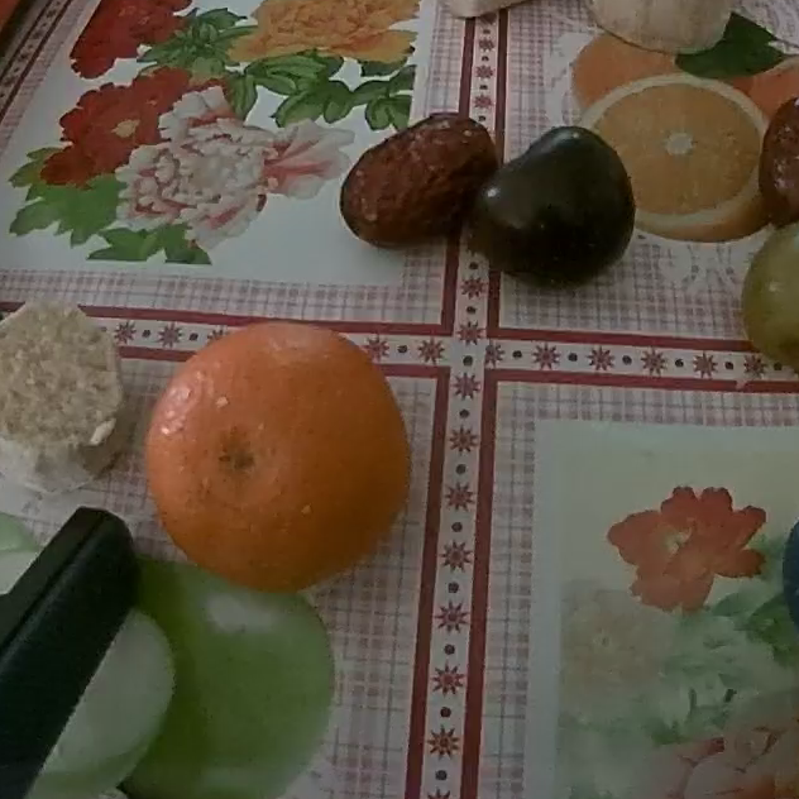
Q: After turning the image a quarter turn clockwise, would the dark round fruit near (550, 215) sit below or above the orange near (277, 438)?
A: below
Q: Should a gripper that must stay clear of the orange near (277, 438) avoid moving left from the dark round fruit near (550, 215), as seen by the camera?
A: yes
